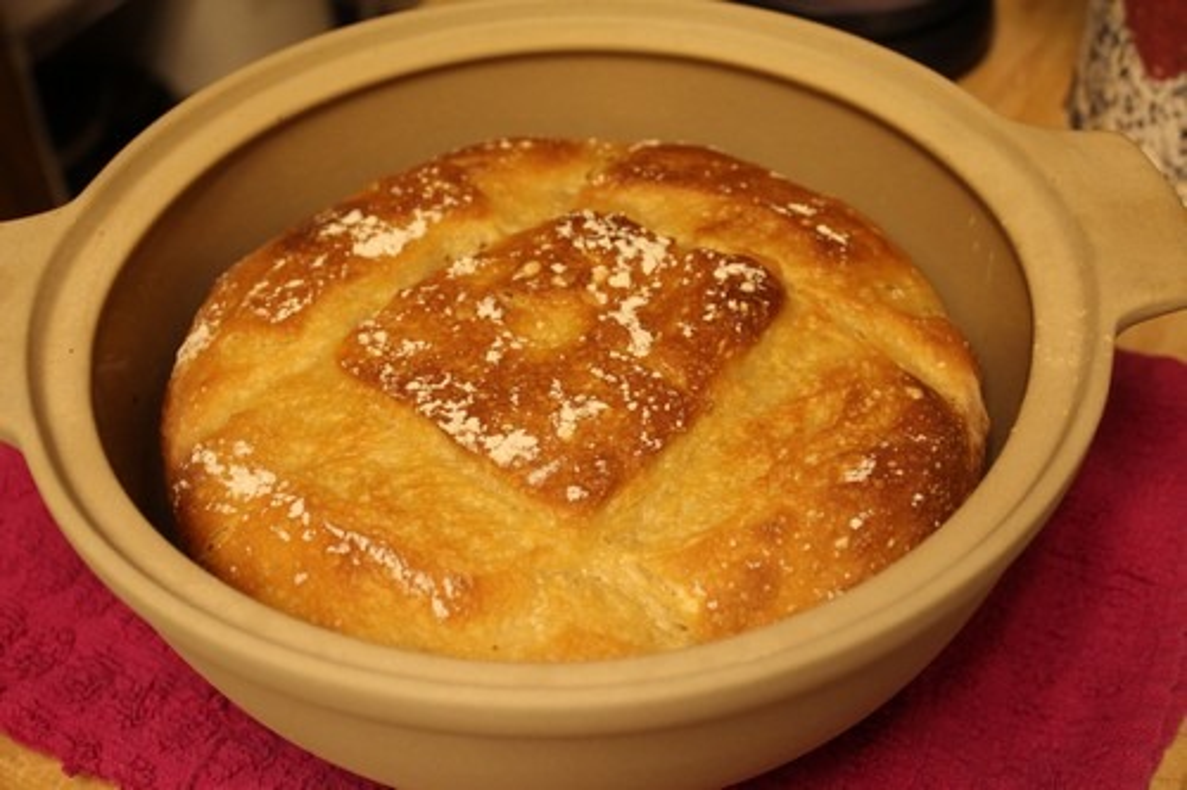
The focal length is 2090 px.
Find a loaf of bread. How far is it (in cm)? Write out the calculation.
Location: (568, 404)
Endpoints: (162, 432), (974, 383)
Span in the image = √((974 - 162)² + (432 - 383)²) = 813 px
Real span ≈ 22.5 cm
Distance from the camera = focal length · real span / span in the image = 2090 · 22.5 / 813 = 57.8 cm
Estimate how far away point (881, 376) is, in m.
0.590
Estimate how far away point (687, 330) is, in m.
0.585
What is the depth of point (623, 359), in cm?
57.8
